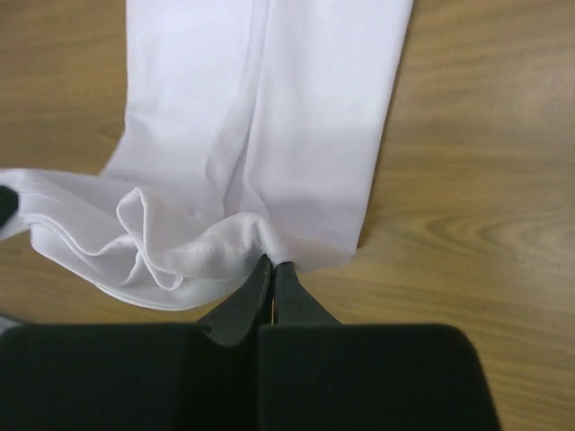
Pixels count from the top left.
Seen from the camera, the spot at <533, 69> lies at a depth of 7.2 inches.
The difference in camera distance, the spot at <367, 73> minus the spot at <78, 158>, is -5.2 inches.
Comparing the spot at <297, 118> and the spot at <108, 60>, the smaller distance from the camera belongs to the spot at <297, 118>.
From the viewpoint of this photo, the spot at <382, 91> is 8.4 inches away.
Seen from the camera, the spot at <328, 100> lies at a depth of 9.1 inches.
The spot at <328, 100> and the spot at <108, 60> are 8.1 inches apart.
